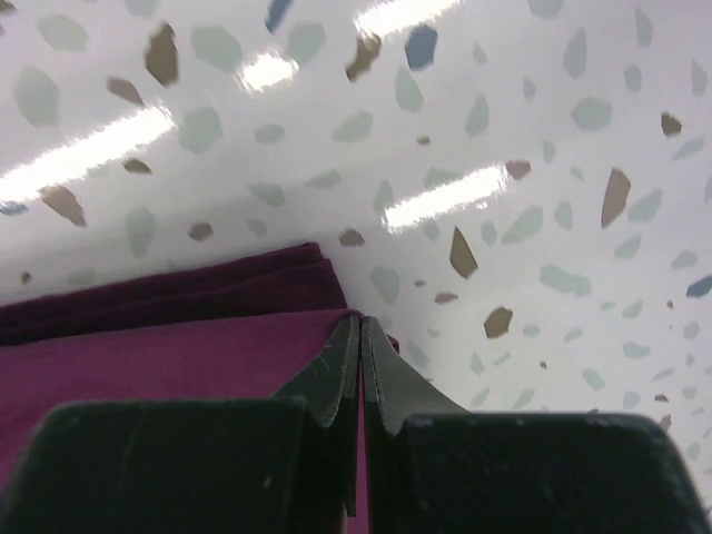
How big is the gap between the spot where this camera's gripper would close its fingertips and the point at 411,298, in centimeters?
6.9

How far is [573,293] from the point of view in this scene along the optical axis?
0.22m

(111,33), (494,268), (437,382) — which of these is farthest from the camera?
(437,382)

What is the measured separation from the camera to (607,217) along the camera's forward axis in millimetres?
204

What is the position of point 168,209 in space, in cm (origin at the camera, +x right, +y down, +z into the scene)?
(-8.2, -2.7, 18.3)

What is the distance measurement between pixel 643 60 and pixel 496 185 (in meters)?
0.07

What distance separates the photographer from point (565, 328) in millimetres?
231

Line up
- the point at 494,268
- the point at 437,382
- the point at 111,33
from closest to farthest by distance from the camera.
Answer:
the point at 111,33 → the point at 494,268 → the point at 437,382

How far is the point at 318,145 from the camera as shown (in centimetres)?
17.8

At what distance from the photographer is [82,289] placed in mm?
194

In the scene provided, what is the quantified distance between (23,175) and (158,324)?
79 mm

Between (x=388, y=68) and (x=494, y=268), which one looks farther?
(x=494, y=268)

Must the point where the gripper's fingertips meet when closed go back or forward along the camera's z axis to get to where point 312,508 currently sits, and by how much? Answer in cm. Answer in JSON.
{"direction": "back", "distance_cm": 10.4}

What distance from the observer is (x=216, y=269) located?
195mm

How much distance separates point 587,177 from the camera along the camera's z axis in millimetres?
195

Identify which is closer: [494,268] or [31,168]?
[31,168]

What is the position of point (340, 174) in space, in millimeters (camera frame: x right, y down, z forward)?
(-10, -42, 184)

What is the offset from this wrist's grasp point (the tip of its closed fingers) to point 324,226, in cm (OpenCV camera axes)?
(-1.6, -3.9, 4.4)

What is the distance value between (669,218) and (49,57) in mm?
269

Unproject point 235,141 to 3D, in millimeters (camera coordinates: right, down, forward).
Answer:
(-52, -53, 174)

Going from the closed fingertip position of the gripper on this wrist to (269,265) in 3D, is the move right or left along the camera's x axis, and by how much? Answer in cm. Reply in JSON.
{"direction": "left", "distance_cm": 4.1}

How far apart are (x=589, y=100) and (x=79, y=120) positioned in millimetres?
203

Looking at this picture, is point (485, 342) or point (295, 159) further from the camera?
point (485, 342)

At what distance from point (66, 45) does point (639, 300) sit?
0.912 feet

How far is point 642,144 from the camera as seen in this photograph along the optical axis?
0.625 ft

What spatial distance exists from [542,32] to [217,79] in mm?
126

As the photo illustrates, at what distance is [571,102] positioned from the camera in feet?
0.59
